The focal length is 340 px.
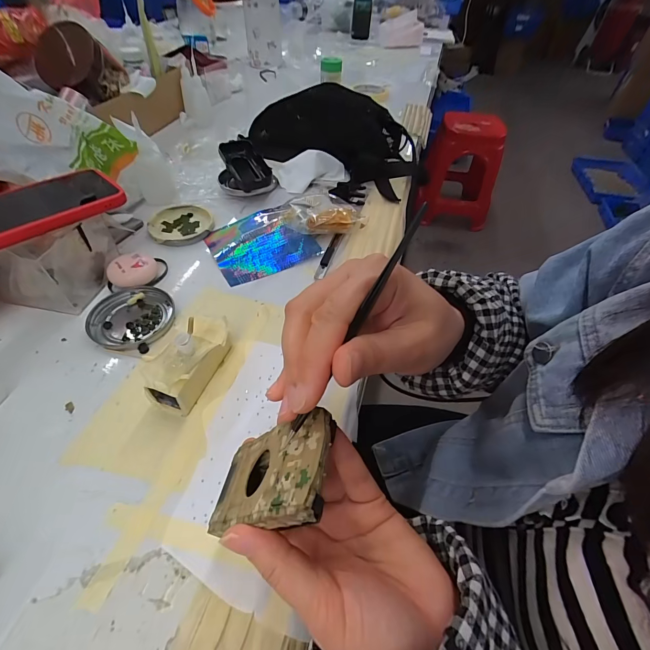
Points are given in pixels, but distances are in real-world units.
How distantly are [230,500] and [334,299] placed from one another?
0.125 meters

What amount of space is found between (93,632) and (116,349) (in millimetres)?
206

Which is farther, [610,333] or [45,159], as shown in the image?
[45,159]

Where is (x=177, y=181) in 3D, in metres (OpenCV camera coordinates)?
(-0.233, -0.227, 0.531)

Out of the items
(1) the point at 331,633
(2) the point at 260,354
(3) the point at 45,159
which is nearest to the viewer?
(1) the point at 331,633

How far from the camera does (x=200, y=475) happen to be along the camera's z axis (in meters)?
0.247

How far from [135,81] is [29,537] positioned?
0.696 meters

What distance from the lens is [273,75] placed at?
3.240 ft

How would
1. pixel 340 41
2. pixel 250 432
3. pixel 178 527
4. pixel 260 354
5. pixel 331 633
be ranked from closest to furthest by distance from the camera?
1. pixel 331 633
2. pixel 178 527
3. pixel 250 432
4. pixel 260 354
5. pixel 340 41

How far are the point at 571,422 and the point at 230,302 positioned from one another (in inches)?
12.08

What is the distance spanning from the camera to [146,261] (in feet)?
1.208

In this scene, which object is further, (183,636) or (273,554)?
(183,636)

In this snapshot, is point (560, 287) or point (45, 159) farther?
point (45, 159)

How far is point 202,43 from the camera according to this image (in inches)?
40.86

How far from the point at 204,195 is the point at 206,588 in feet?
1.520

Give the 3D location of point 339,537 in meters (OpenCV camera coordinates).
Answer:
(0.008, 0.121, 0.191)

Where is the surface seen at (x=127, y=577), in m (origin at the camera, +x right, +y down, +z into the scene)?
(-0.122, 0.156, 0.208)

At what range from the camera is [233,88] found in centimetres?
85.9

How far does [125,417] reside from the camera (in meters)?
0.274

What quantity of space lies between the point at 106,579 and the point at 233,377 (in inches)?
6.09

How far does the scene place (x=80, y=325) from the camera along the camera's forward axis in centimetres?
32.8

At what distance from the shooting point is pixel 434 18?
74.49 inches

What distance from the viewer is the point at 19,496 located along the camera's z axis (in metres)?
0.234
